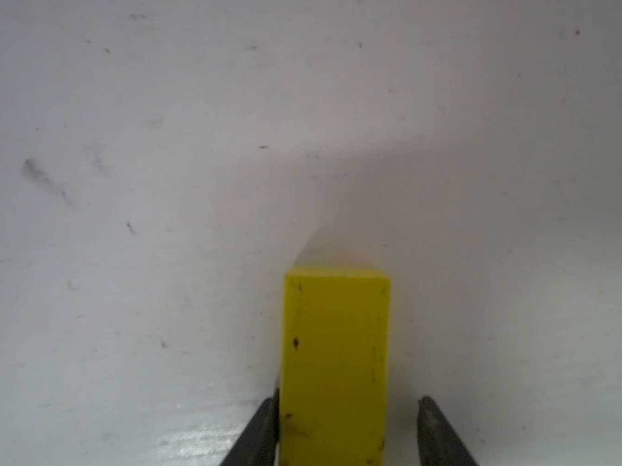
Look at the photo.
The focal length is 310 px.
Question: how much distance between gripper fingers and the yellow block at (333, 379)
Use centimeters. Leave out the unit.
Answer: 3.1

